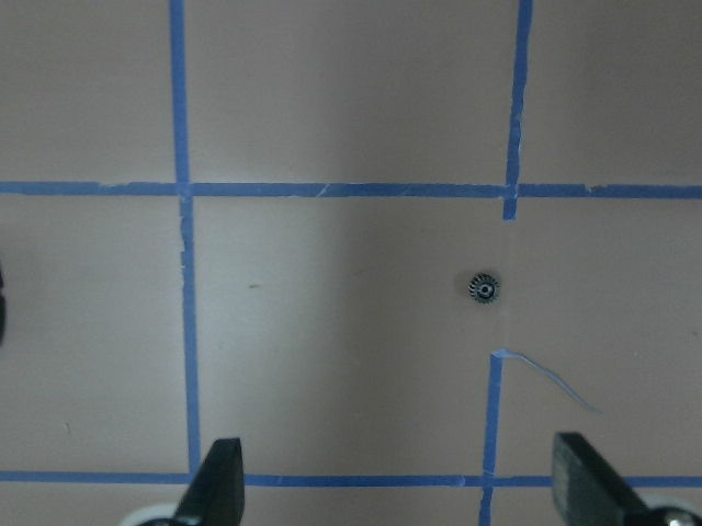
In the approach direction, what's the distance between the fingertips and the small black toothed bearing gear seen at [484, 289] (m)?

0.234m from the fingertips.

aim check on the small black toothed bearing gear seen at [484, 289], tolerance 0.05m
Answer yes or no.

No

